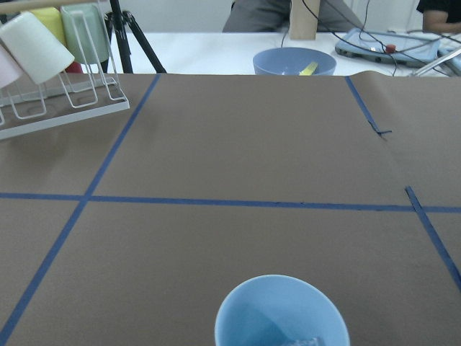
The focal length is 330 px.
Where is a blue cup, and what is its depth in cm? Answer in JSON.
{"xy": [271, 310], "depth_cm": 23.4}
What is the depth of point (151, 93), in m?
0.653
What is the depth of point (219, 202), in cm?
40.8
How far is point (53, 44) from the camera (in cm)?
50.2
